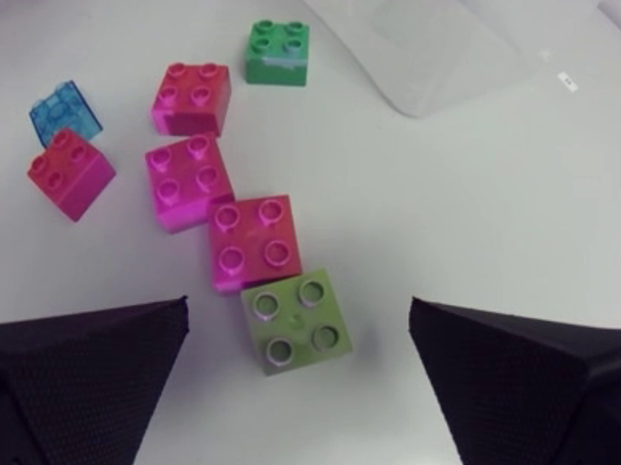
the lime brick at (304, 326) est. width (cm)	3.1
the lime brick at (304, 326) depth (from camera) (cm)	11.8
